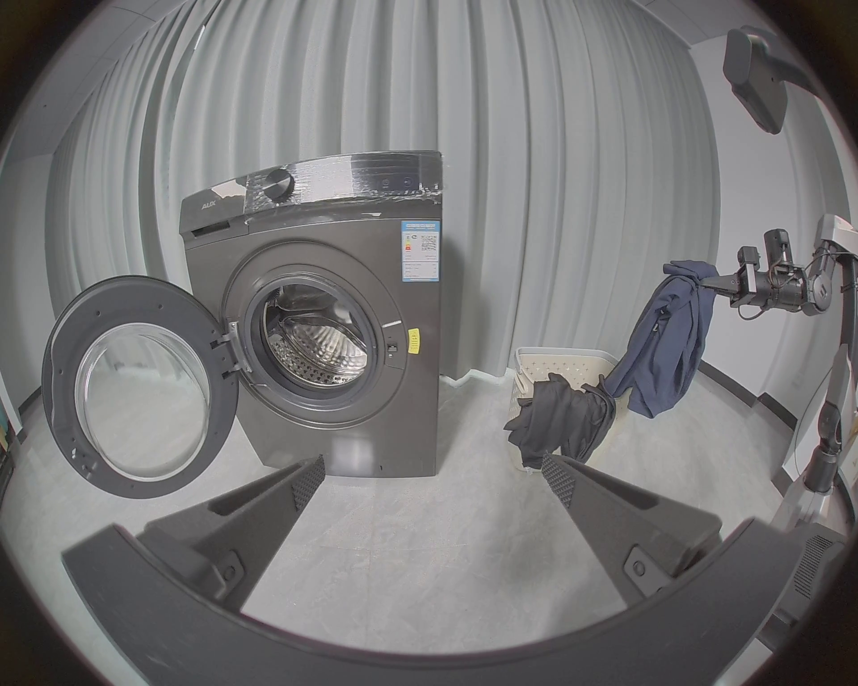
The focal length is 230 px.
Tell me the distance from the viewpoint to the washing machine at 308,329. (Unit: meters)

I'd estimate 0.775m.

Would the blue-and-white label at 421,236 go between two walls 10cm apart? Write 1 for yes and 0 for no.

1

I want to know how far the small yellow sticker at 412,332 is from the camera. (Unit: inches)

I'd estimate 18.3in.

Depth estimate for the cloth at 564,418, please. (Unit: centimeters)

Close to 51.6cm.

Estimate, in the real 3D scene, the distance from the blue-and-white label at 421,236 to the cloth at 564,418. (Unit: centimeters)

Best guess: 53.4cm.

